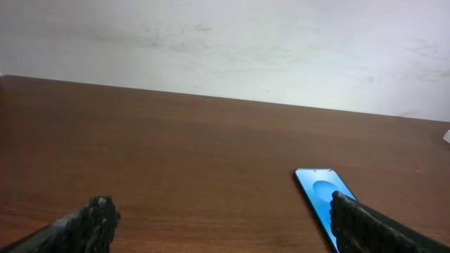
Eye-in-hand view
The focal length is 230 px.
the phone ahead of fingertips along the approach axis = 21.7 centimetres
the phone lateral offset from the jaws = Right 15.0 centimetres
